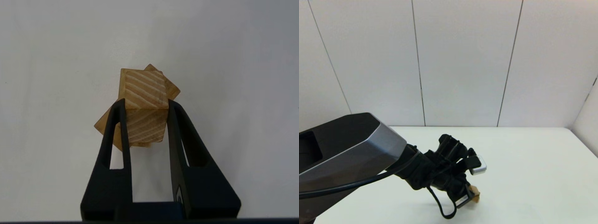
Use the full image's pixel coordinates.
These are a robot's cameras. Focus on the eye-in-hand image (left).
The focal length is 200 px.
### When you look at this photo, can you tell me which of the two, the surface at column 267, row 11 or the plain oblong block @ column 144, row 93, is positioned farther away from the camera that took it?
the surface at column 267, row 11

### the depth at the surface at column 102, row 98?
18.1 cm

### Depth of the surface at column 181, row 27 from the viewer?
18.2 cm

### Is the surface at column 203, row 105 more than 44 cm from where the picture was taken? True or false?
false

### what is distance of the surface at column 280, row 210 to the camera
19.0 cm

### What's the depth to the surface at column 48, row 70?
17.9 cm

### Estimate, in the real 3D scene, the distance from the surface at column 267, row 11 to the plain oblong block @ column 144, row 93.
14.4 cm

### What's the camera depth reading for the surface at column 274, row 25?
18.5 cm

